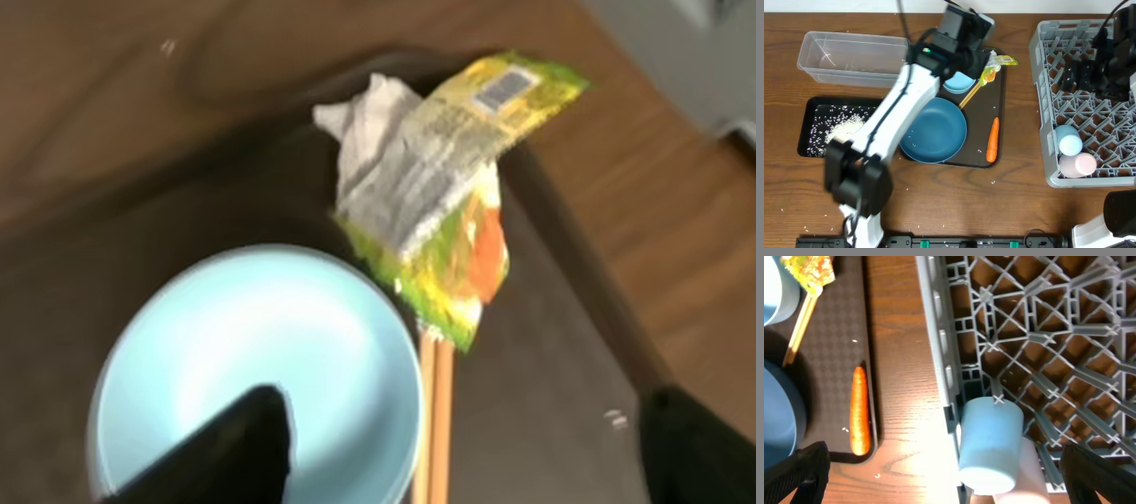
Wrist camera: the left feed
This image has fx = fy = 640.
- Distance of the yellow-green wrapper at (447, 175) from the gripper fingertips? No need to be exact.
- 17cm
